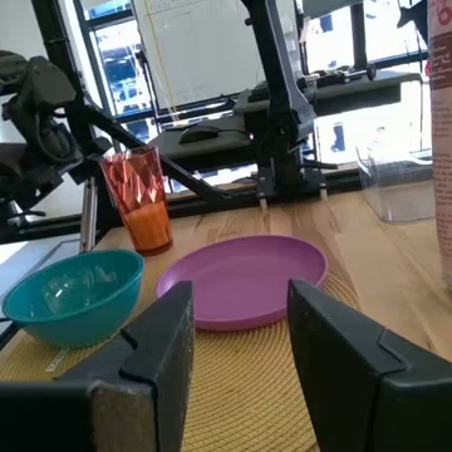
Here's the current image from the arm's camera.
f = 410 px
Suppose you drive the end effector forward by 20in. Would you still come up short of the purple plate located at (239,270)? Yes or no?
No
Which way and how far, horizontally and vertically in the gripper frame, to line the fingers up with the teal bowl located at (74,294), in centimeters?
16.8cm to the left / 19.3cm down
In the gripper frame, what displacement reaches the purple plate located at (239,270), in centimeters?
3.2cm to the right / 17.4cm down / 36.7cm forward
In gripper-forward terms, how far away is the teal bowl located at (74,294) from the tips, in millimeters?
338mm
